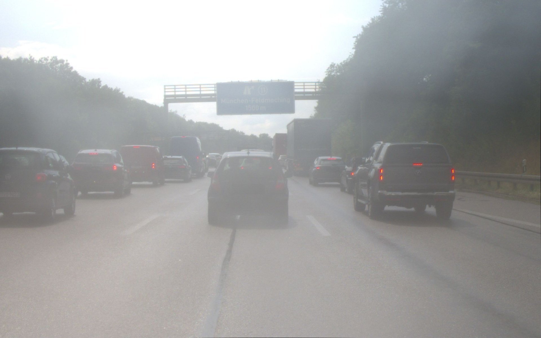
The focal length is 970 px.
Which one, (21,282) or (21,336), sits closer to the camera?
(21,336)

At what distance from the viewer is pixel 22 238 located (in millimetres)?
17204

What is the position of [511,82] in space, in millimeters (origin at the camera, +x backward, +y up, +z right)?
(-52801, 4512, 13289)

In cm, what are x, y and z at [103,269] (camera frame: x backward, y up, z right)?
(-1269, -136, -217)

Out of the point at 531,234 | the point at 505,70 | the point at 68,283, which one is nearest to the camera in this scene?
the point at 68,283

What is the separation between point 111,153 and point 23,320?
24479 mm

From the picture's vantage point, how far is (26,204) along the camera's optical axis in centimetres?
2043

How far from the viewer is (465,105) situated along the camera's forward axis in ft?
197

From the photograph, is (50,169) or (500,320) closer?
(500,320)

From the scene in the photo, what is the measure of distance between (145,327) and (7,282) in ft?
11.8

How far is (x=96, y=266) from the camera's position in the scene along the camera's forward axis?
1308 cm

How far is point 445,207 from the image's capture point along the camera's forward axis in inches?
841

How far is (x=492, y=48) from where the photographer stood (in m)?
55.6

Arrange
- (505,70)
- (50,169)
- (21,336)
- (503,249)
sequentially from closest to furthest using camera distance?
1. (21,336)
2. (503,249)
3. (50,169)
4. (505,70)

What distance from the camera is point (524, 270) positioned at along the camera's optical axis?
41.7 feet

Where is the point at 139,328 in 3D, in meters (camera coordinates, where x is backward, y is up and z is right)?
(-8.33, -1.39, -1.12)

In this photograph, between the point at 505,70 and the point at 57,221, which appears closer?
the point at 57,221

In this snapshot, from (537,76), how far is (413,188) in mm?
37085

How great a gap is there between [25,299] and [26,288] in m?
0.82

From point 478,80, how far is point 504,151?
7397mm

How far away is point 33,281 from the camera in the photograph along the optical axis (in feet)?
37.0

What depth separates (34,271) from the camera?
12.6m

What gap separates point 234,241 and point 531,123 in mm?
39613
